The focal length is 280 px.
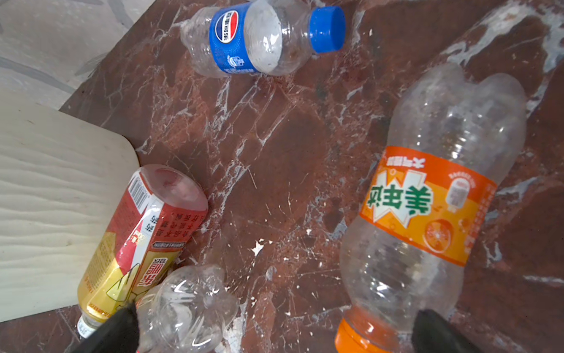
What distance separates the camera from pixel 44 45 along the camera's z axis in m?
0.466

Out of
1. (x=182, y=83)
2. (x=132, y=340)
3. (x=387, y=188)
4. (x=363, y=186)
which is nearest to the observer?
(x=132, y=340)

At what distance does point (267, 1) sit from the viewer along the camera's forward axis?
219 millimetres

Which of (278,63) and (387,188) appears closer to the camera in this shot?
(387,188)

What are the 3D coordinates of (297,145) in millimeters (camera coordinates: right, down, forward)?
(13, -26, 250)

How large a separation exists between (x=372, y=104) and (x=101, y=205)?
0.960 ft

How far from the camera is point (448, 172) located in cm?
13.7

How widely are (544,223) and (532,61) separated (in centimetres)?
9.0

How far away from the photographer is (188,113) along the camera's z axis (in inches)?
13.24

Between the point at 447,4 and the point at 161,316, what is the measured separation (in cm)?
29.5

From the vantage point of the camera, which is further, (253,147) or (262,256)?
(253,147)

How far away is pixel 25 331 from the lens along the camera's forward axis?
0.459m

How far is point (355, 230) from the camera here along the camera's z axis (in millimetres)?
163

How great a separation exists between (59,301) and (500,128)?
41.7 cm

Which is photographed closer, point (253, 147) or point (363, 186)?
point (363, 186)

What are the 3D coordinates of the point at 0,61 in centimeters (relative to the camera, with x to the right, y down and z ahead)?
(-49.1, -18.9, 46.6)

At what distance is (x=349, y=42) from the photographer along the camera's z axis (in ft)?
0.786

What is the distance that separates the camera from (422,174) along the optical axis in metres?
0.141

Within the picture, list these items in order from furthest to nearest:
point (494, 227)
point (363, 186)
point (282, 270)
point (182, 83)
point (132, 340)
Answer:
1. point (182, 83)
2. point (282, 270)
3. point (363, 186)
4. point (494, 227)
5. point (132, 340)

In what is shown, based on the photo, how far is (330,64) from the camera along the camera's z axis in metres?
0.246

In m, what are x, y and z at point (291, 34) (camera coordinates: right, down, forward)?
(0.007, -0.105, 0.217)

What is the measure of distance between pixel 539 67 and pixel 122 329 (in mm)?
242

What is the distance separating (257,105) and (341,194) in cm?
12.1
